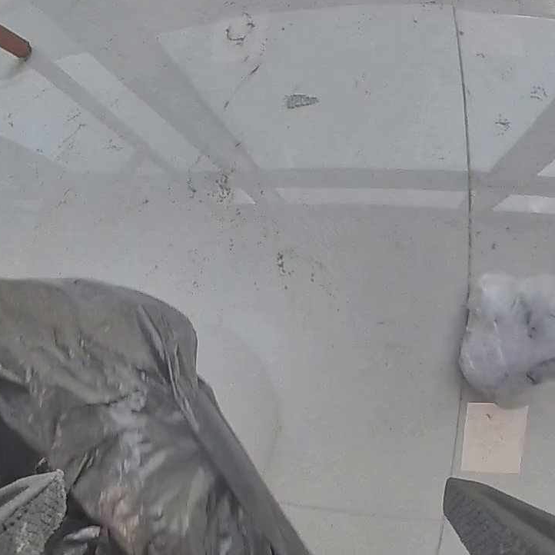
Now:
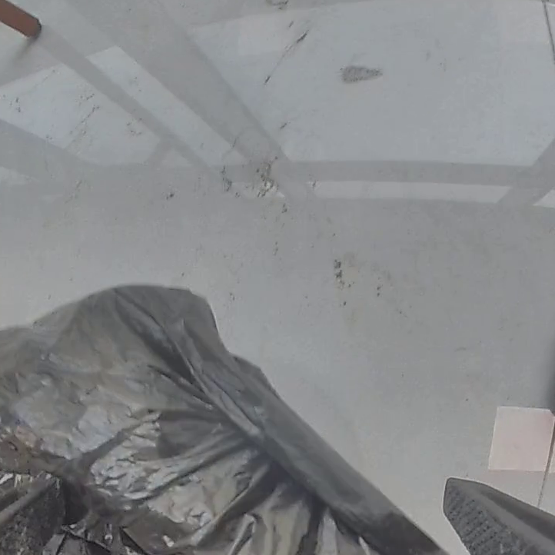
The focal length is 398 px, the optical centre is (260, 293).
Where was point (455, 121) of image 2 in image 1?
[376, 139]
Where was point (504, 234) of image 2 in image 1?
[414, 230]
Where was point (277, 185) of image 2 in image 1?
[233, 193]
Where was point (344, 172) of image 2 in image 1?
[286, 182]
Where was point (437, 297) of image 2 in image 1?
[359, 281]
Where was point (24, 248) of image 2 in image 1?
[18, 246]
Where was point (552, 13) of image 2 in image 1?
[464, 44]
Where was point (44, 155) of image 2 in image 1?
[36, 165]
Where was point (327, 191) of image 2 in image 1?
[272, 197]
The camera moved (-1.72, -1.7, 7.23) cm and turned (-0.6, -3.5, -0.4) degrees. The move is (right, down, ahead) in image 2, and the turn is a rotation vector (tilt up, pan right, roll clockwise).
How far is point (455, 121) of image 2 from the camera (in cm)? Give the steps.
In image 1: (376, 139)
Lens distortion: too large to triangulate
Depth by eye ≈ 27.0 cm
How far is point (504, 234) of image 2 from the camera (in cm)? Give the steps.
In image 1: (414, 230)
Lens distortion: too large to triangulate
Depth by eye ≈ 25.9 cm
